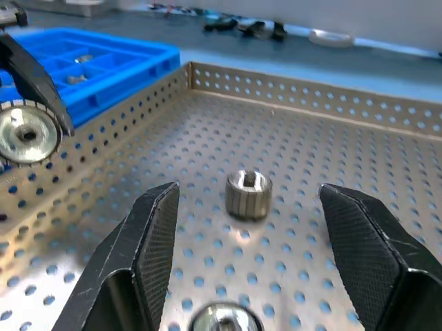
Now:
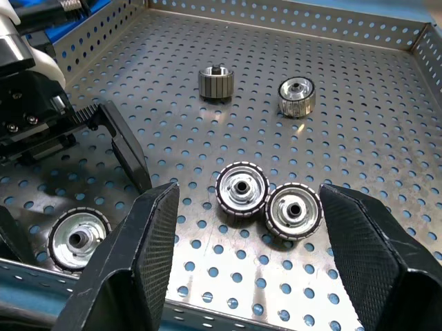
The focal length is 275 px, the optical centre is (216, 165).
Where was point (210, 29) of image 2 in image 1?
[253, 114]
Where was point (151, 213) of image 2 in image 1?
on the gripper
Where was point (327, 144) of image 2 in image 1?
hidden
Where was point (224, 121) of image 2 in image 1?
[253, 248]
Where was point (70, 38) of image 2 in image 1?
[90, 127]
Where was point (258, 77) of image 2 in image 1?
[306, 181]
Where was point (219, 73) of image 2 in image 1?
[253, 180]
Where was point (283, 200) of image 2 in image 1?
out of view
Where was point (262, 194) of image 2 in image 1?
out of view
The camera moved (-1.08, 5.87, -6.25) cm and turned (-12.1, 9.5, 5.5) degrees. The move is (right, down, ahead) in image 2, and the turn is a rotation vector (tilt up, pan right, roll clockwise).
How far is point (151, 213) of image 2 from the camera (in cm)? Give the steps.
In image 1: it moves with the camera, so can't triangulate
Estimated depth ≈ 7.6 cm
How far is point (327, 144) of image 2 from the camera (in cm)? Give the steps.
In image 1: hidden, so can't triangulate
Estimated depth ≈ 25.9 cm
